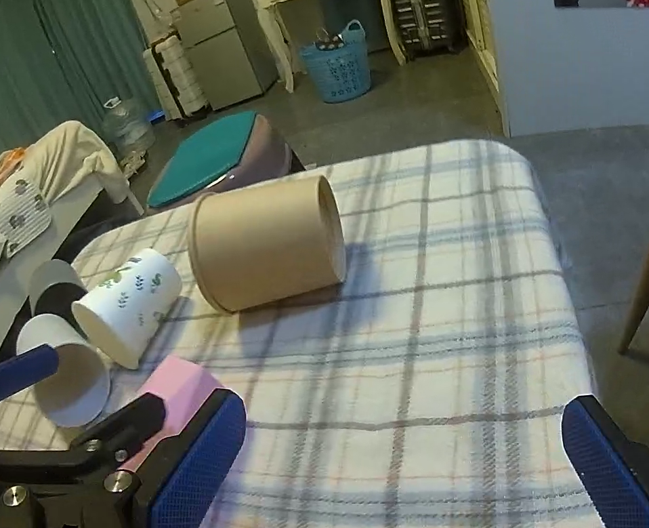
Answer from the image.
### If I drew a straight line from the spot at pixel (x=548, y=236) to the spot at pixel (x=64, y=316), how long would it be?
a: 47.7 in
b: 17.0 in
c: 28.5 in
b

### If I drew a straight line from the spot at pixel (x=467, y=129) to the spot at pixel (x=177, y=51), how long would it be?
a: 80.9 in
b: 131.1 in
a

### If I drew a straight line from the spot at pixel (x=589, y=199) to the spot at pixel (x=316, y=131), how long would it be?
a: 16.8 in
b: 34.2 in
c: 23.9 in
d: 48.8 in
d

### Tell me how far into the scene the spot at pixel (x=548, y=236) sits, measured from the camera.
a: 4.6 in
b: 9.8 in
b

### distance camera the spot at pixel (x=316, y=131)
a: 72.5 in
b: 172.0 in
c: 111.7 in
a

